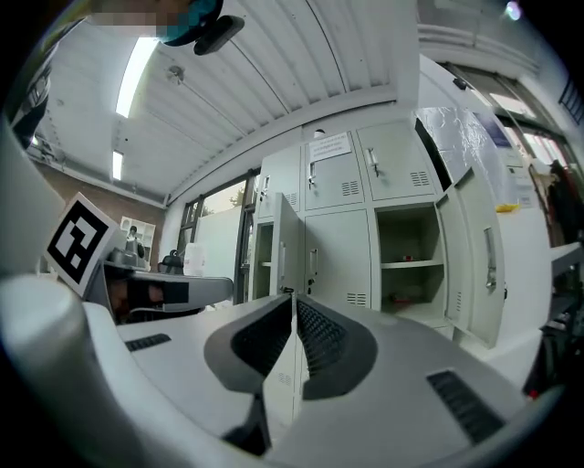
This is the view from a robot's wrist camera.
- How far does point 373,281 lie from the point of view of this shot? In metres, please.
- 0.43 m
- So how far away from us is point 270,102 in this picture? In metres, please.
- 1.31 m
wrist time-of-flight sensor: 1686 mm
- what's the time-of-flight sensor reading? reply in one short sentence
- the time-of-flight sensor reads 1686 mm.
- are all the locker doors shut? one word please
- no
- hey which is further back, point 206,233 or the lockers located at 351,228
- Point 206,233
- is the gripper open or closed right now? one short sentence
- the gripper looks closed, or very nearly so, with its tips together.
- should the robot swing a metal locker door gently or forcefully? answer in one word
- gently
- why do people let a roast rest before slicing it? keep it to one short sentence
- resting helps the meat hold on to its juices when it's cut.
